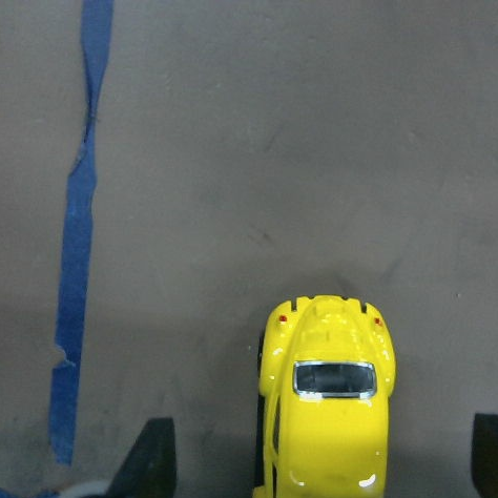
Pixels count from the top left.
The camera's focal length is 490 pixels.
Input: Figure out the three-component gripper-frame offset to the yellow beetle car.
Output: Right 2 millimetres, up 23 millimetres, back 5 millimetres
